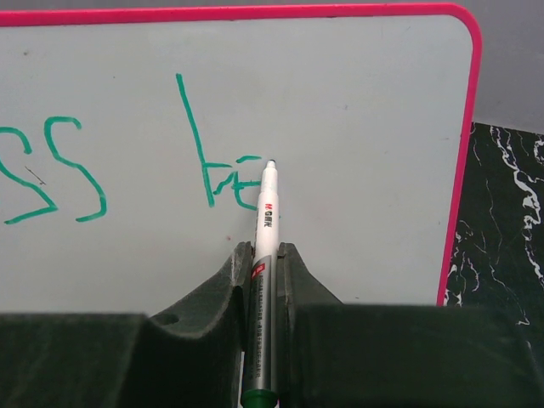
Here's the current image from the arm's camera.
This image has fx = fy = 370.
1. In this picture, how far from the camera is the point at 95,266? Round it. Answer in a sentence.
The distance from the camera to the point at 95,266 is 0.20 meters.
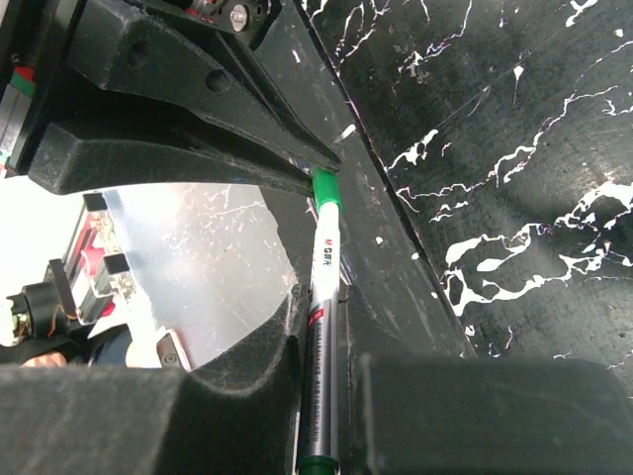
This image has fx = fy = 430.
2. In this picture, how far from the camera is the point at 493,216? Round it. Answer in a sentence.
The distance from the camera to the point at 493,216 is 0.22 meters.
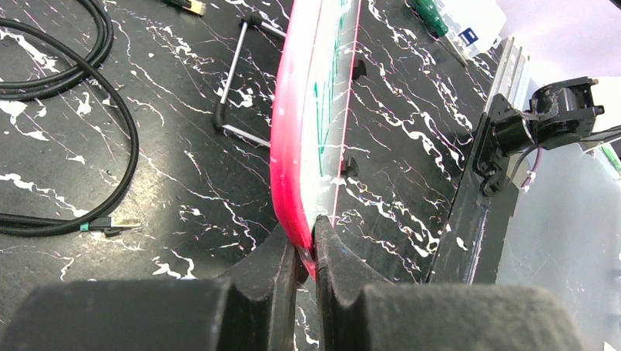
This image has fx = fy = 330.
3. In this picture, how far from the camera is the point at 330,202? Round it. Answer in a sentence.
The distance from the camera to the point at 330,202 is 0.38 meters.
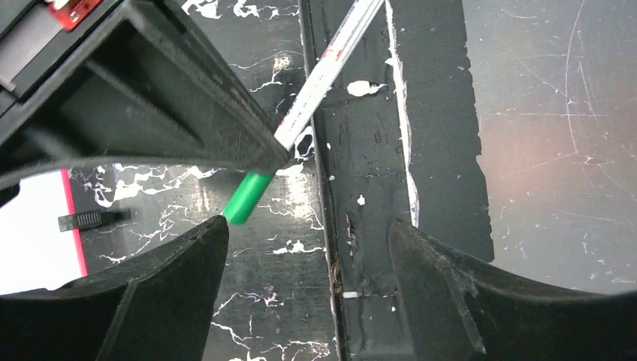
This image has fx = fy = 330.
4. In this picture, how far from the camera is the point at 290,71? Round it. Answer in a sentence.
The distance from the camera to the point at 290,71 is 0.27 meters.
